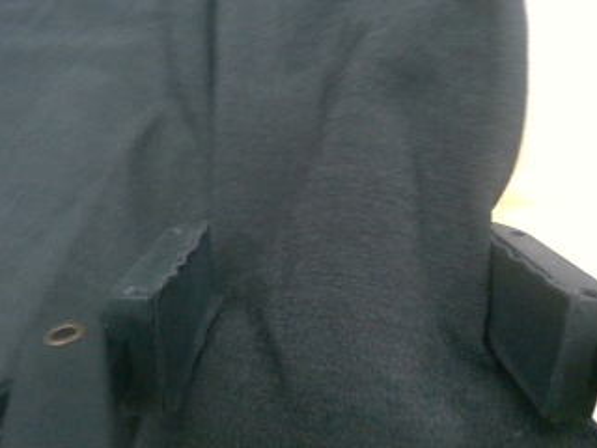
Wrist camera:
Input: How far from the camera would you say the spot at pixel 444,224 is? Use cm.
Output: 9.5
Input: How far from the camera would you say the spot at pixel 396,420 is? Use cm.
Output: 7.9
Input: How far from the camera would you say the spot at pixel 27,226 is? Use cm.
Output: 14.3
